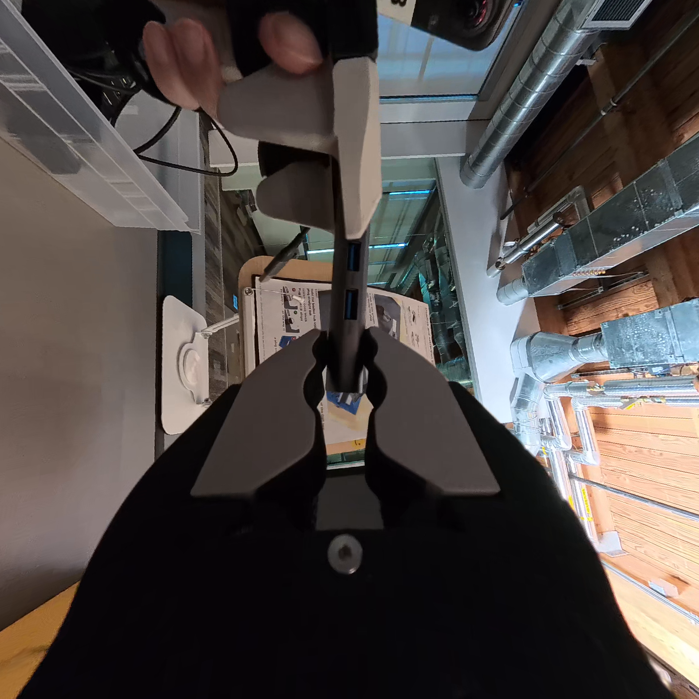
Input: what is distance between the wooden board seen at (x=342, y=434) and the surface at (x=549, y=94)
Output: approx. 3.127m
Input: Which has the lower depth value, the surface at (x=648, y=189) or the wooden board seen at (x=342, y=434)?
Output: the wooden board seen at (x=342, y=434)
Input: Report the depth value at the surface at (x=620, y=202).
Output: approx. 1.697m
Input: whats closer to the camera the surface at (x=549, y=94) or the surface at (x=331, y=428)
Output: the surface at (x=331, y=428)
